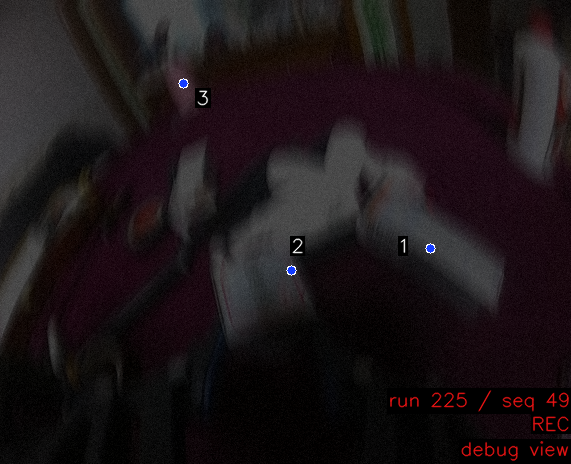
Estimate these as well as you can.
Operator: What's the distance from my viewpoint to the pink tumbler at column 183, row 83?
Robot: 0.515 m
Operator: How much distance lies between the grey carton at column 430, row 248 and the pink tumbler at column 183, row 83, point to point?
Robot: 0.645 m
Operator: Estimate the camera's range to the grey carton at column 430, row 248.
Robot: 0.116 m
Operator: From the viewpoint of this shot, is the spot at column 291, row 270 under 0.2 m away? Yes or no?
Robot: yes
